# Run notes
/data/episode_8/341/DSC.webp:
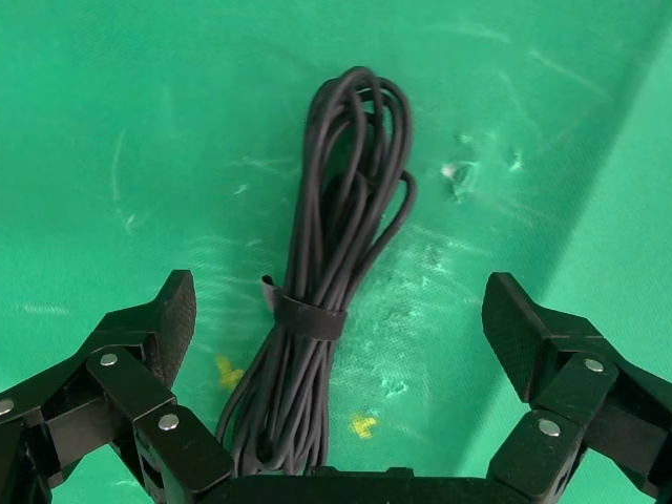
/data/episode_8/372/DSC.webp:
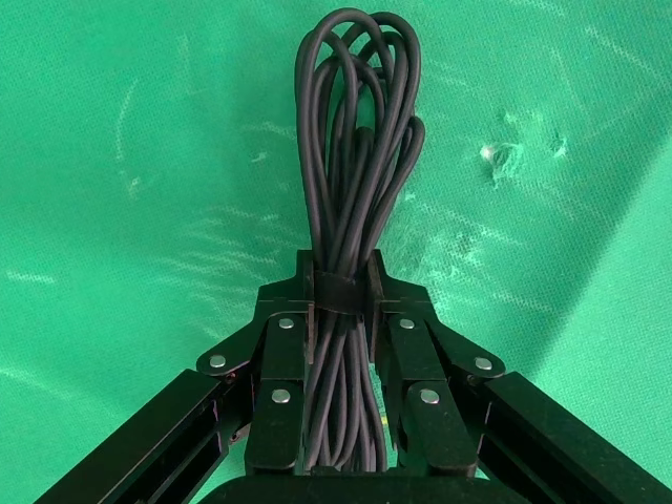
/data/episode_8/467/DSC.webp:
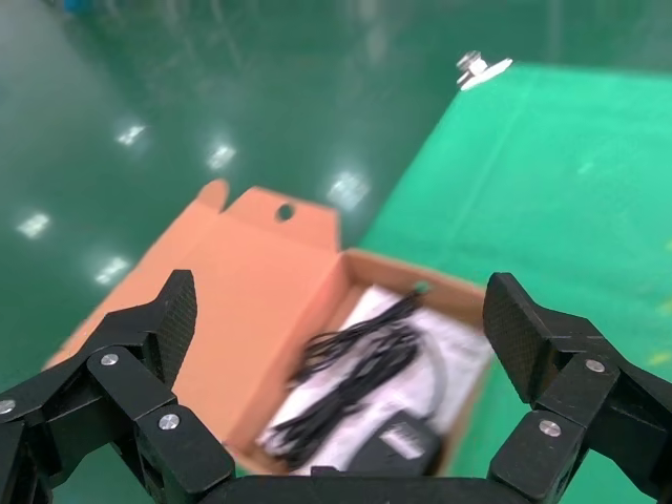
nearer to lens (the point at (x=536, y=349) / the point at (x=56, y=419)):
the point at (x=56, y=419)
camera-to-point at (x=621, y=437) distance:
0.103 meters
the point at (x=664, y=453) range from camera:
0.098 meters
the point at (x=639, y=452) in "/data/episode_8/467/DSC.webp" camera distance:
0.101 meters
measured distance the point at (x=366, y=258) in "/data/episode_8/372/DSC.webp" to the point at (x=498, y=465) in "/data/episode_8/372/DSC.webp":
0.072 meters
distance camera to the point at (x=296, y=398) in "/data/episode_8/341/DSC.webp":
0.171 meters
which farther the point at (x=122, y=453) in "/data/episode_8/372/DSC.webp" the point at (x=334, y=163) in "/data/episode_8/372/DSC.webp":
the point at (x=334, y=163) in "/data/episode_8/372/DSC.webp"
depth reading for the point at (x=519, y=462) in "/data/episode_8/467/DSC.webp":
0.078 meters
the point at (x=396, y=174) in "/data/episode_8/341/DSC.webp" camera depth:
0.166 meters
